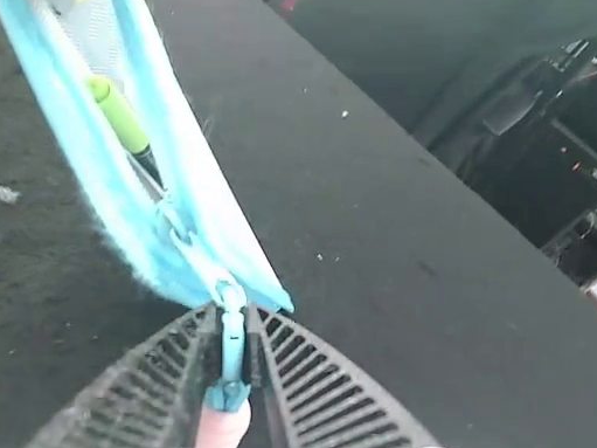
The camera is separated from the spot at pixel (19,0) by 14.9cm.
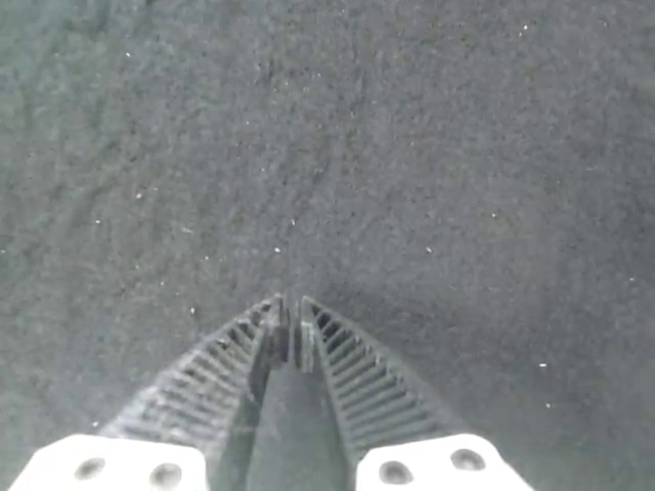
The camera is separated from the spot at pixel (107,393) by 15.1cm.
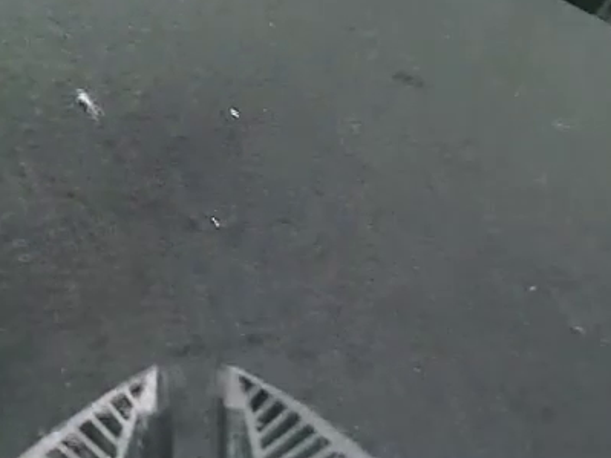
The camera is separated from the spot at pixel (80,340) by 21.0cm.
